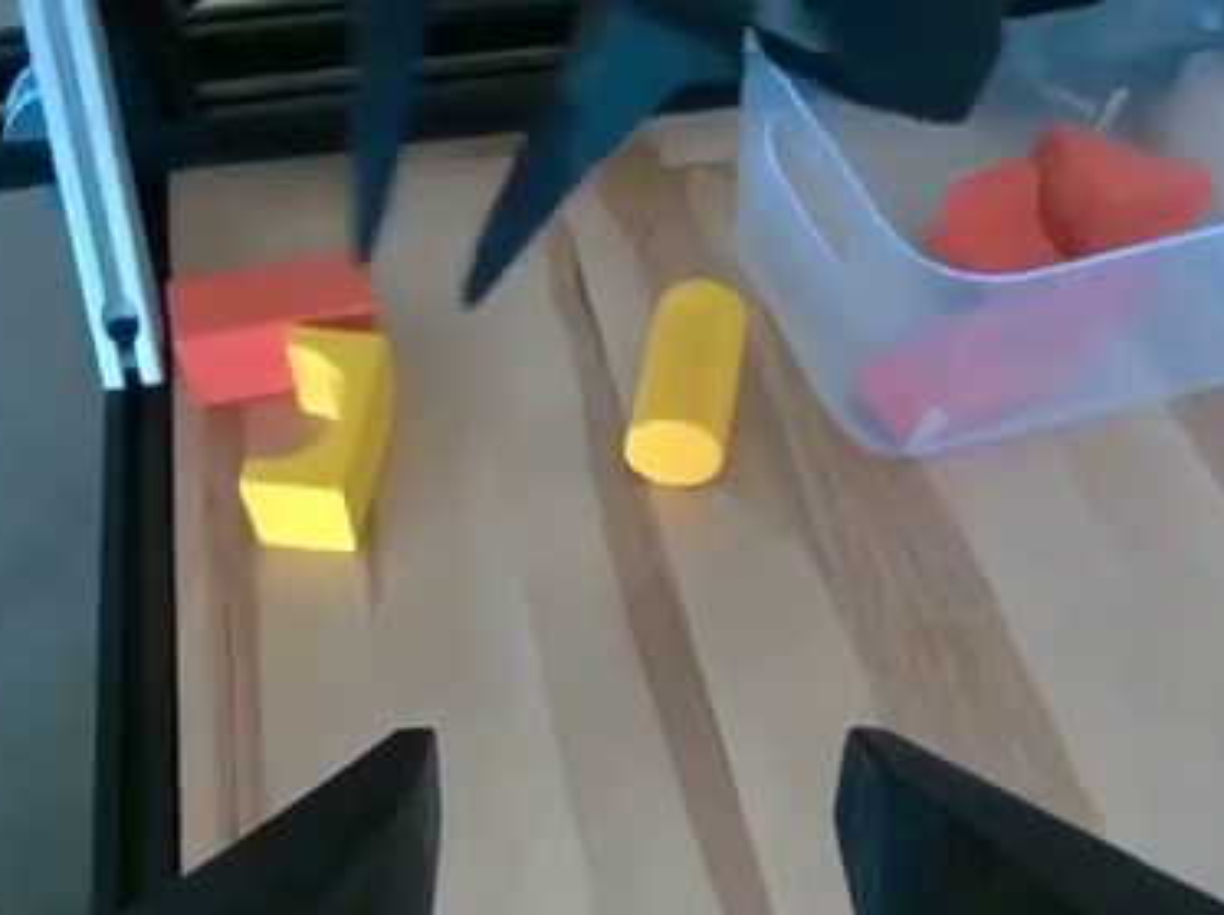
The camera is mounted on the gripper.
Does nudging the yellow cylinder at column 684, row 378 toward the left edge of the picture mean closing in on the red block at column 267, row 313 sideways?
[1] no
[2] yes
2
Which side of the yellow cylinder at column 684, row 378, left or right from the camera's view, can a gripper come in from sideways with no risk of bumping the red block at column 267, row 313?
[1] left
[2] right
2
